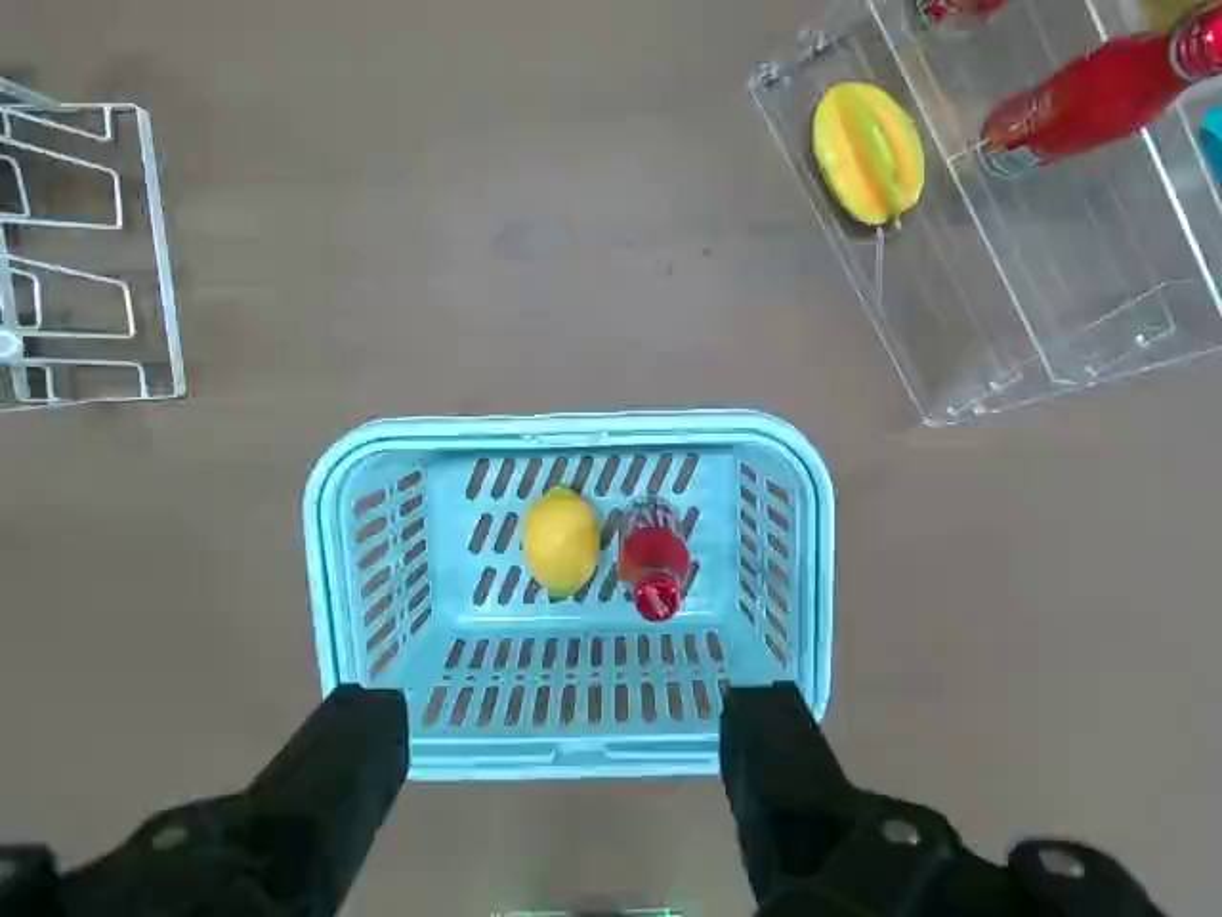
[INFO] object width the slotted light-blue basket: 32.3 cm
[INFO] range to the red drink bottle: 48.7 cm
